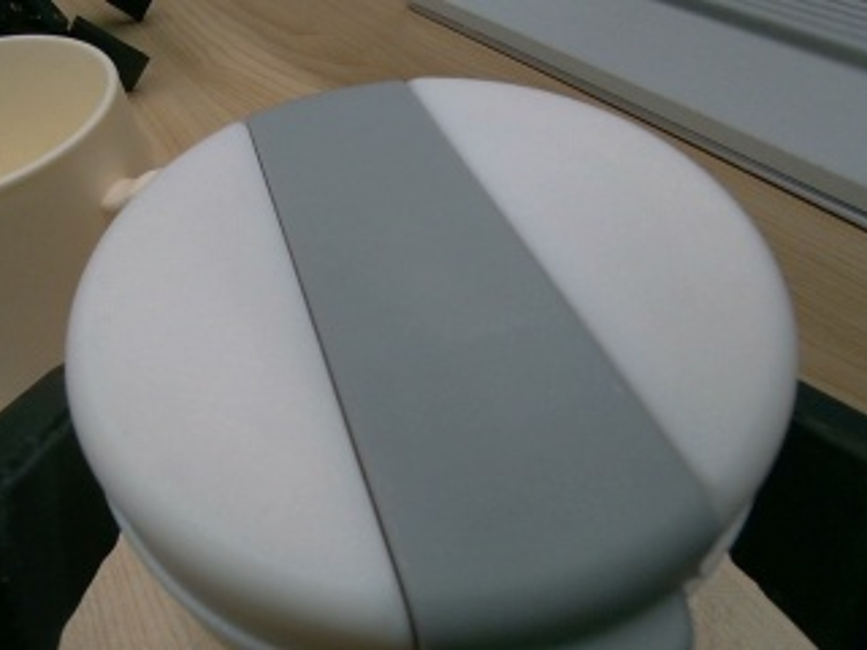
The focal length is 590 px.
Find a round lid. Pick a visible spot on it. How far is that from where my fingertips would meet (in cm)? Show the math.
Where the fingertips would meet: at (395, 358), depth ≈ 11.2 cm
Round lid: at (432, 348), depth ≈ 6.3 cm
Ahead = object depth - fingertip depth = 6.3 - 11.2 = -4.9 cm
Right of the fingertips ≈ 0.0 cm
Down from the fingertips ≈ -0.4 cm
Distance = √(ahead² + right² + down²) = √((-4.9)² + 0.0² + (-0.4)²) = 4.9 cm
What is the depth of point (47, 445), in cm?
6.9
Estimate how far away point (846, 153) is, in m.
0.221
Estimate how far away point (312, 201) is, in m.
0.079
